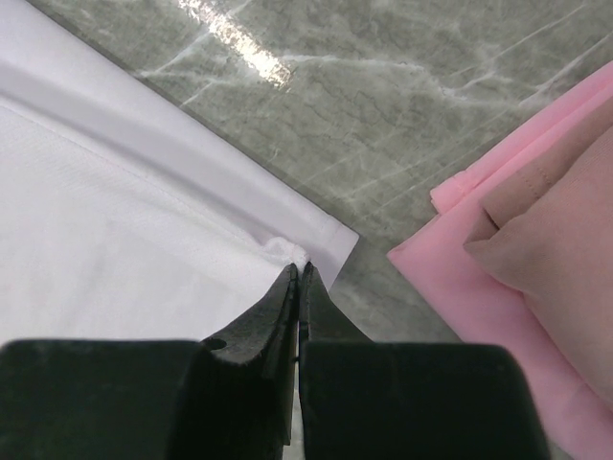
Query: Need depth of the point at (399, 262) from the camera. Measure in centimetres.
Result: 18.8 cm
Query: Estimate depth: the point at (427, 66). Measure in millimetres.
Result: 177 mm
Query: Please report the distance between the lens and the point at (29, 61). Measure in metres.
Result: 0.189 m
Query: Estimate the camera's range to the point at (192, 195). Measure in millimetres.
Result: 195 mm
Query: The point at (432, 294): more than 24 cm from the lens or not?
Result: no
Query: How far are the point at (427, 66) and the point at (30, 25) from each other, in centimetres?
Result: 19.7 cm
